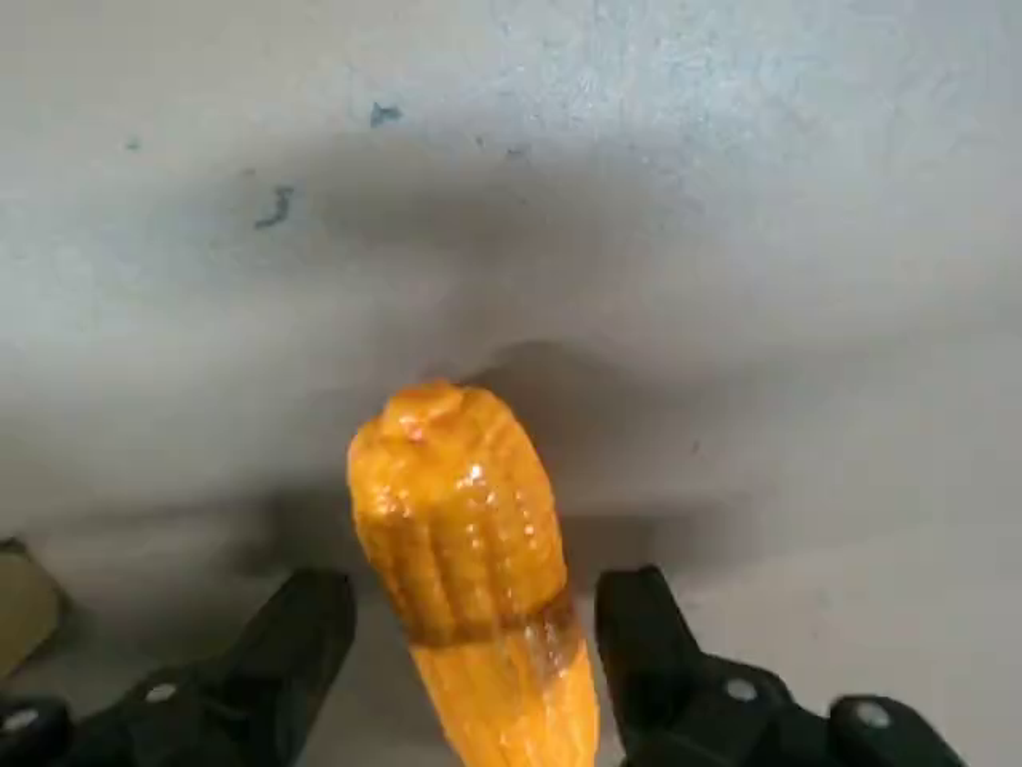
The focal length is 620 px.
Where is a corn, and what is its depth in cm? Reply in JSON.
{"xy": [455, 520], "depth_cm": 12.6}
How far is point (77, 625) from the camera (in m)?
0.197
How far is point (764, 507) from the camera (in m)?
0.168
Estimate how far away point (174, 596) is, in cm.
19.0
